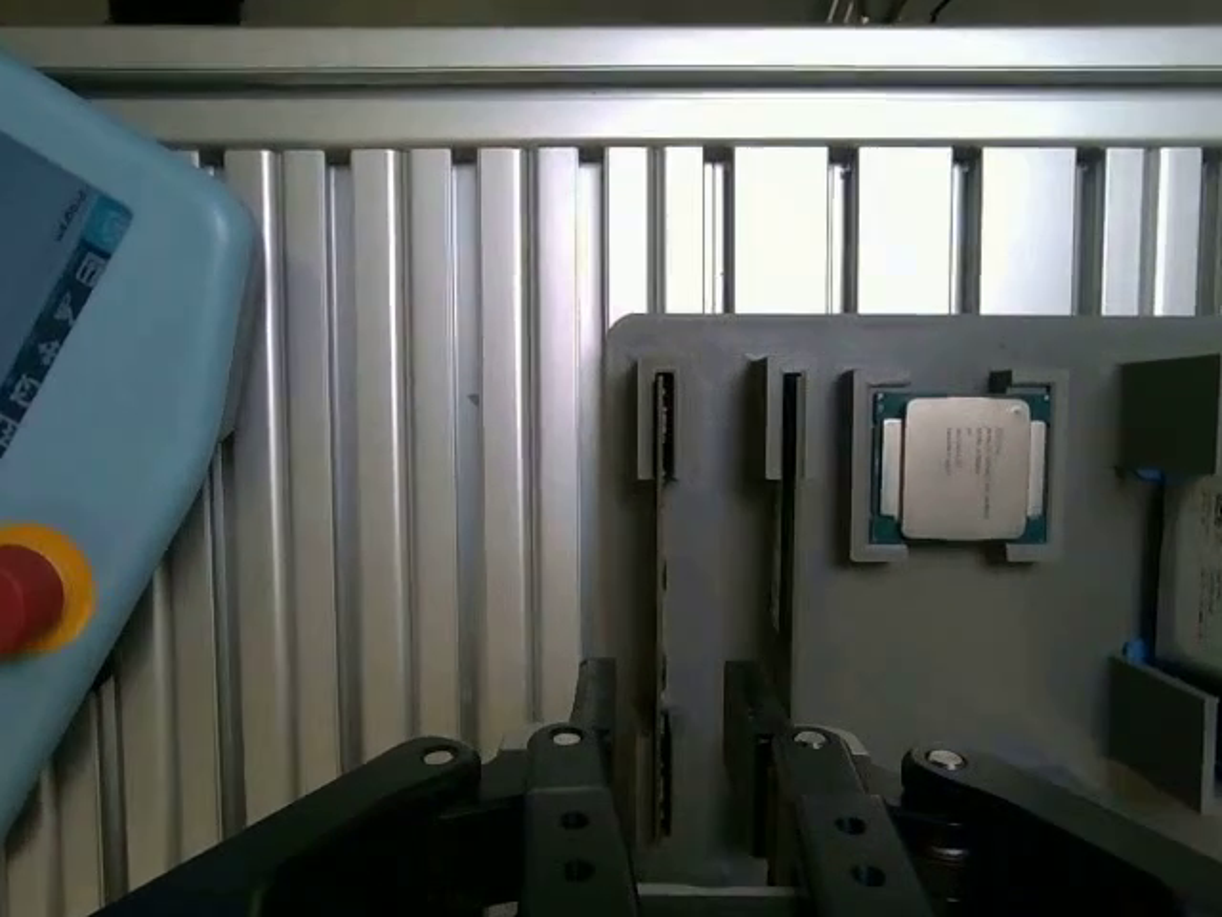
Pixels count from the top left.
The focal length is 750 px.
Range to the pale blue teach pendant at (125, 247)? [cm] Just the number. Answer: 20.2
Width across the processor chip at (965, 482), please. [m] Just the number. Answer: 0.038
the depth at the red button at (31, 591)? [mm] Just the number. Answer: 191
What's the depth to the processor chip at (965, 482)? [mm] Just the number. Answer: 220
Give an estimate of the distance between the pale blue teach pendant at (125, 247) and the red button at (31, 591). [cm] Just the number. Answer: 9.4
